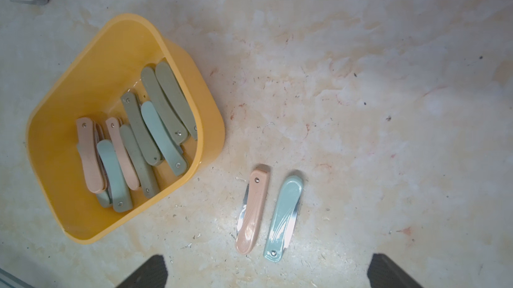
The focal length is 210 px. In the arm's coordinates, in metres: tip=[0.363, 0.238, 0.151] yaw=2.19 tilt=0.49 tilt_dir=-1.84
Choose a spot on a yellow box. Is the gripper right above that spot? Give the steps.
Yellow box: at (129, 45)
Where the gripper would land: (311, 177)
Gap right in the picture ≈ -0.187 m
Gap up in the picture ≈ 0.131 m
Picture right, in the arm's axes = (cos(yaw), sin(yaw)) = (cos(2.19), sin(2.19)) = (-0.580, 0.814)
Picture up, in the arm's axes = (-sin(yaw), cos(yaw)) = (-0.814, -0.580)
Move = gap right × picture right + gap up × picture up = -0.187 × (-0.580, 0.814) + 0.131 × (-0.814, -0.580) = (0.002, -0.228) m
Goal = tip + move = (0.363, 0.238) + (0.002, -0.228) = (0.365, 0.010) m
Distance to move = √(0.002² + (-0.228)²) = 0.228 m
Lined up (within 0.02 m)? 0.228 ≥ 0.02, so no
